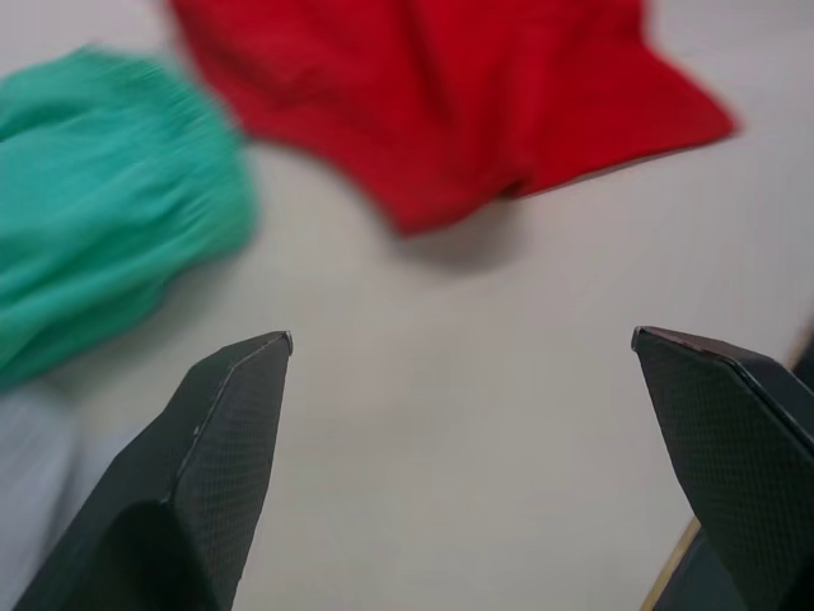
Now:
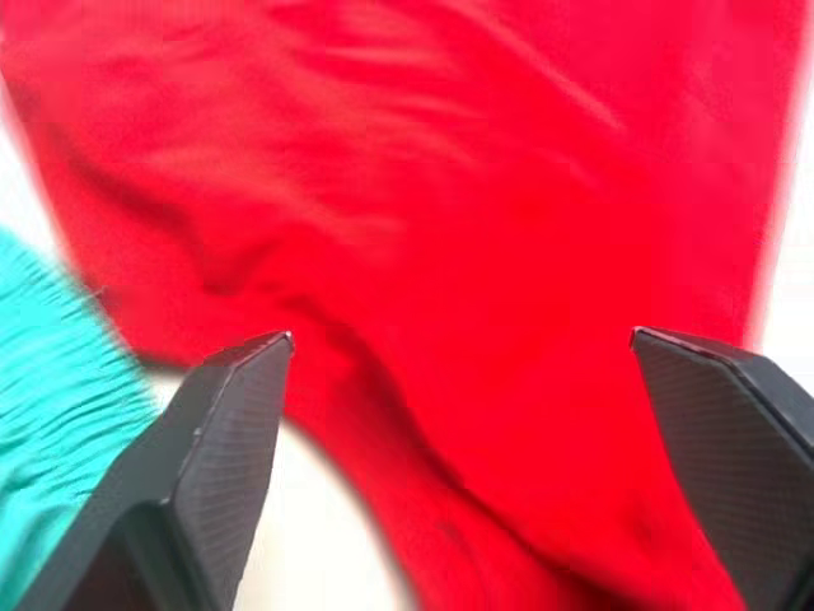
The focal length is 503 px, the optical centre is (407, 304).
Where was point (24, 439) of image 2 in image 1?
[173, 201]
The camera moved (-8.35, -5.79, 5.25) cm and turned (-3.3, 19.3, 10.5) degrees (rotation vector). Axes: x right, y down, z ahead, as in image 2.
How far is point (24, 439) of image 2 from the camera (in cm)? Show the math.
Match in image 1: (173, 201)
Lens distortion: small
Without the rotation = (173, 201) rotated by (3.3, -19.3, -10.5) degrees = (-113, 214)
Shift in y = 214 − 439 = -225 px
Pixels from centre = 214 − 304 = -90 px
Depth = (focal length × move down − pixels from centre × move ahead) ÷ shift = (503 × (-5.79) − (-90) × 5.25) ÷ (-225) = (-2912.37 − (-472.5)) ÷ (-225) = -2439.87 ÷ (-225) = 10.8 cm
